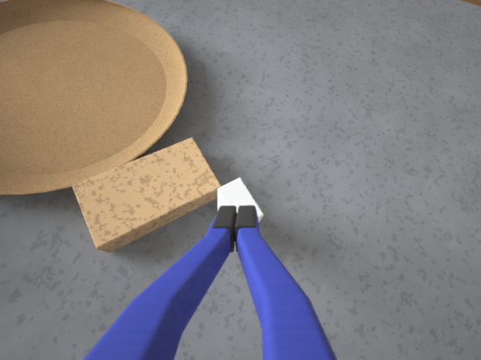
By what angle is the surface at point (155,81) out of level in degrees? approx. 0°
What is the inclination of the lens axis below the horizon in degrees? approx. 66°
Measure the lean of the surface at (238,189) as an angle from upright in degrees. approx. 90°
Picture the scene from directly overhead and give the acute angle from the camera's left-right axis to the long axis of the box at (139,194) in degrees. approx. 30°
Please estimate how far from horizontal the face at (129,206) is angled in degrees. approx. 0°
